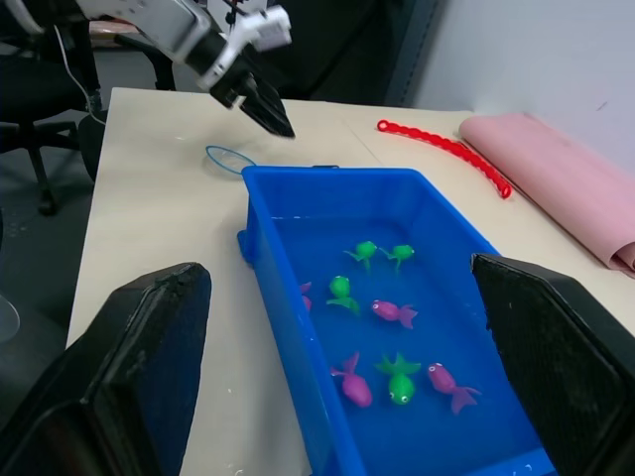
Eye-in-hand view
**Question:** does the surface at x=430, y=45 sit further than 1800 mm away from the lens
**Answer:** no

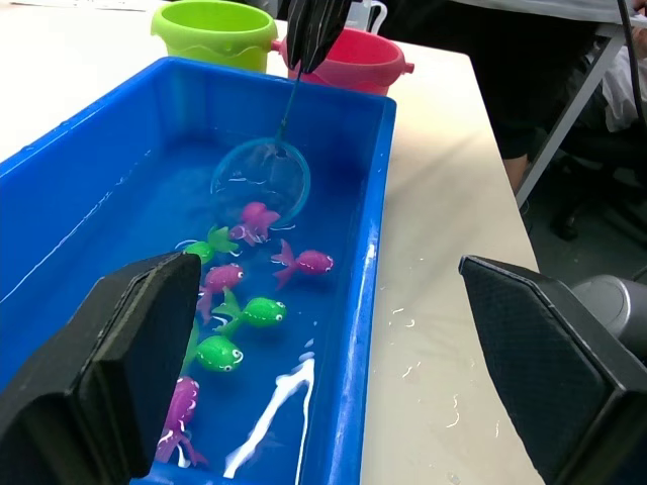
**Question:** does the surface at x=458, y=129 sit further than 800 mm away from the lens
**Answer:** no

